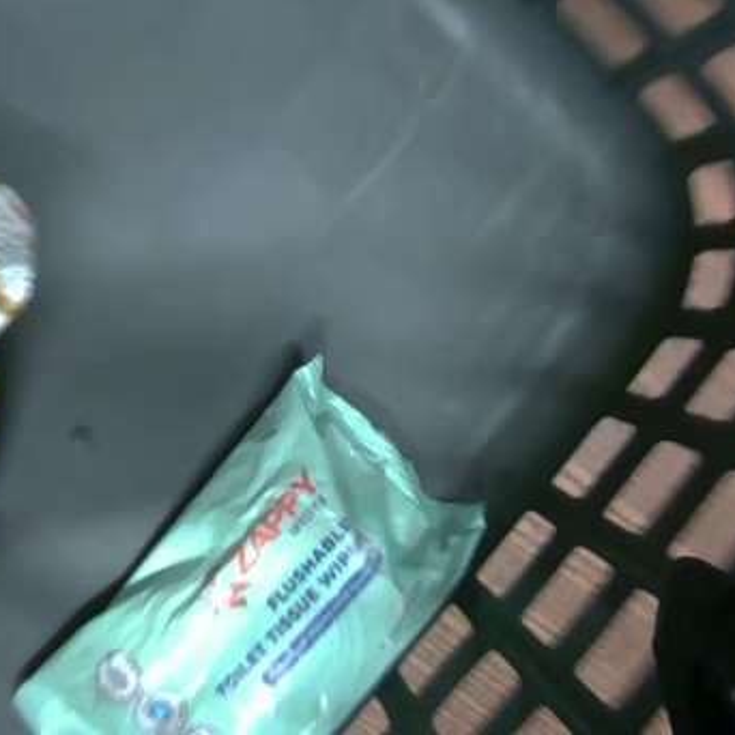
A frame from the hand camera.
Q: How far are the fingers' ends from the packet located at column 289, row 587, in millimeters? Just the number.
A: 101
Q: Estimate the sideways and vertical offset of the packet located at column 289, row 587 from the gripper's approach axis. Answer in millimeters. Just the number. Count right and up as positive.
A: 2, -70
